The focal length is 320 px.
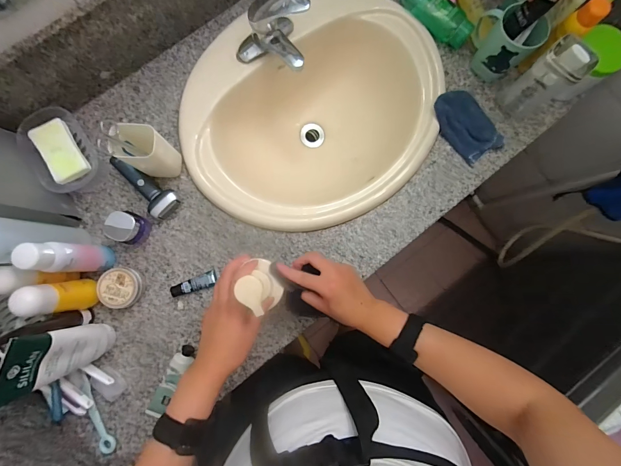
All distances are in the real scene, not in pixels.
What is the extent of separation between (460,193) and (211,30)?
583mm

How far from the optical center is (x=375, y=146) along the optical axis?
29.12 inches

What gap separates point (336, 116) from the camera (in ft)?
2.412

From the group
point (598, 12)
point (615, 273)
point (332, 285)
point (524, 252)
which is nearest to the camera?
point (332, 285)

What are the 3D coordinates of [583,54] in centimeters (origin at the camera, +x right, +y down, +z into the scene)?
(40.7, -26.6, 46.6)

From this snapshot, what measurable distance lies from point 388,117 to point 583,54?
1.081 ft

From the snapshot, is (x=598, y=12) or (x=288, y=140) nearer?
(x=598, y=12)

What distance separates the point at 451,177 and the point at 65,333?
684 mm

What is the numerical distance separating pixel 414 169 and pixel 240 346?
440 millimetres

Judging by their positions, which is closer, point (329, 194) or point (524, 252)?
point (329, 194)

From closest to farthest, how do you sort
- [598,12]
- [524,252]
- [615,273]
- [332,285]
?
1. [332,285]
2. [598,12]
3. [615,273]
4. [524,252]

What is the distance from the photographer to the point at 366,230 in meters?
0.601

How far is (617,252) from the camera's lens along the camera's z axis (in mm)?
728

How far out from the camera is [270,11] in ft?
1.796

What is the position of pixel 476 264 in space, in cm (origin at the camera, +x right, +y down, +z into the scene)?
(68.3, 12.9, 130.5)

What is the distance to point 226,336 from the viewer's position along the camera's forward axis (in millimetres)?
417

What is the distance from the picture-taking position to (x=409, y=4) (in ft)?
2.042

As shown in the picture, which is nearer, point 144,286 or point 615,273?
point 144,286

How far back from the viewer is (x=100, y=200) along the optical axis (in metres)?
0.588

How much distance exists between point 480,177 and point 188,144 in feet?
1.837

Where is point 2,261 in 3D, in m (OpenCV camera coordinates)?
(-0.403, 0.036, 0.419)

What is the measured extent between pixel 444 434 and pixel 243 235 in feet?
1.398

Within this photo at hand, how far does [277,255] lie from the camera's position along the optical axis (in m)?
0.592
